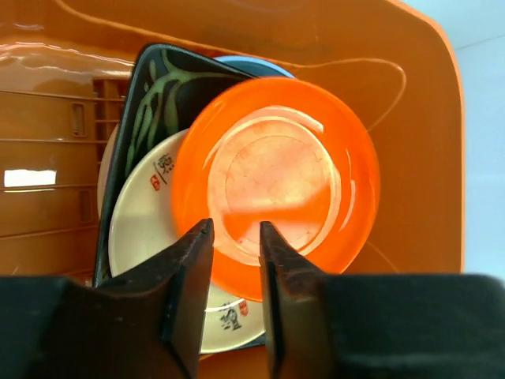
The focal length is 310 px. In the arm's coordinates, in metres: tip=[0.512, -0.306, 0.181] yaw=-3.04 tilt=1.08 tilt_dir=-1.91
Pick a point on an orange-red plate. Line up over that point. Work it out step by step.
Orange-red plate: at (276, 178)
Spot straight below the gripper: (235, 227)
Gap right in the image ~ 0.045 m
Gap up in the image ~ 0.027 m
Image right, in the arm's axes = (cos(yaw), sin(yaw)) = (cos(-3.04), sin(-3.04)) = (-0.995, -0.101)
Image up, in the arm's axes = (-sin(yaw), cos(yaw)) = (0.101, -0.995)
Move = gap right * image right + gap up * image up = 0.045 * (-0.995, -0.101) + 0.027 * (0.101, -0.995) = (-0.042, -0.031) m
Target = tip + move = (0.512, -0.306) + (-0.042, -0.031) = (0.470, -0.337) m
Distance to move = sqrt((-0.042)**2 + (-0.031)**2) = 0.052 m
Lined up before the move (within 0.02 m)? 0.052 >= 0.02, so no
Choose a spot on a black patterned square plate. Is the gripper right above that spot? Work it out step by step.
Black patterned square plate: at (158, 87)
Spot straight below the gripper: (235, 227)
Gap right in the image ~ -0.021 m
Gap up in the image ~ 0.077 m
Image right, in the arm's axes = (cos(yaw), sin(yaw)) = (cos(-3.04), sin(-3.04)) = (-0.995, -0.101)
Image up, in the arm's axes = (-sin(yaw), cos(yaw)) = (0.101, -0.995)
Move = gap right * image right + gap up * image up = -0.021 * (-0.995, -0.101) + 0.077 * (0.101, -0.995) = (0.029, -0.074) m
Target = tip + move = (0.512, -0.306) + (0.029, -0.074) = (0.541, -0.380) m
Distance to move = sqrt(0.029**2 + (-0.074)**2) = 0.079 m
Lined up (within 0.02 m)? 0.079 >= 0.02, so no
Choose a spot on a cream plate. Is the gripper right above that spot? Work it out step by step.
Cream plate: at (141, 225)
Spot straight below the gripper: (235, 227)
Gap right in the image ~ -0.024 m
Gap up in the image ~ -0.002 m
Image right, in the arm's axes = (cos(yaw), sin(yaw)) = (cos(-3.04), sin(-3.04)) = (-0.995, -0.101)
Image up, in the arm's axes = (-sin(yaw), cos(yaw)) = (0.101, -0.995)
Move = gap right * image right + gap up * image up = -0.024 * (-0.995, -0.101) + (-0.002) * (0.101, -0.995) = (0.024, 0.004) m
Target = tip + move = (0.512, -0.306) + (0.024, 0.004) = (0.536, -0.302) m
Distance to move = sqrt(0.024**2 + 0.004**2) = 0.024 m
Lined up (within 0.02 m)? 0.024 >= 0.02, so no
